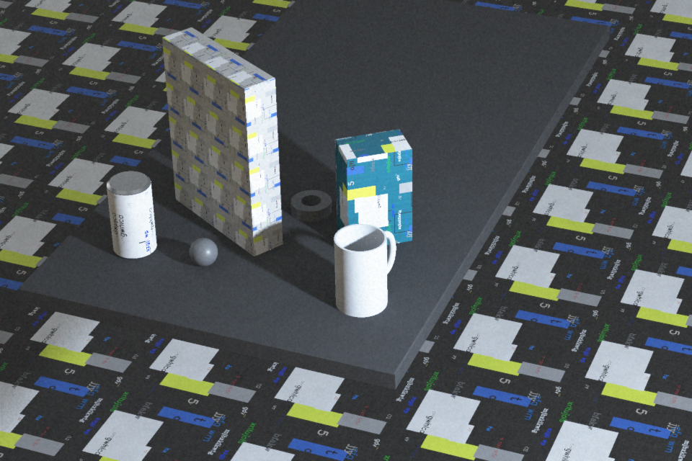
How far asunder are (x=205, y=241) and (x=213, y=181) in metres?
0.110

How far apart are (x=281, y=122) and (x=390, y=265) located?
0.530 meters

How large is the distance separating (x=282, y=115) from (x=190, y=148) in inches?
14.15

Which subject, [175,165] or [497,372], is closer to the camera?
[175,165]

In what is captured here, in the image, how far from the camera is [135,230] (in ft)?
8.775

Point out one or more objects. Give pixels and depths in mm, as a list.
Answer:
- ball (203, 252): 2661 mm
- mug (362, 269): 2524 mm

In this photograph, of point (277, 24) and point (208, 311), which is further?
point (277, 24)

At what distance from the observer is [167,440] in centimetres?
351.9

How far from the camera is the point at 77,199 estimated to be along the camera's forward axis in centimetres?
428.5

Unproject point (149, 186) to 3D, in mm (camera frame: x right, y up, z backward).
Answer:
(-293, 65, -2661)

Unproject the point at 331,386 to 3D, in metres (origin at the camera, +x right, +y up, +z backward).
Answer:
(-0.030, -0.320, -3.654)

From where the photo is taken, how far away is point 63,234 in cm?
415.7

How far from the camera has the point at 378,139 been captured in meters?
2.673

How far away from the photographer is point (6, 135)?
455.7 cm

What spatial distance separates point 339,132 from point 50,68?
6.637 feet

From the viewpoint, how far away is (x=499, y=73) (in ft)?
10.459

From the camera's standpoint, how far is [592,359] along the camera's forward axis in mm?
3712

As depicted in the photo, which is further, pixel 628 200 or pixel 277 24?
pixel 628 200
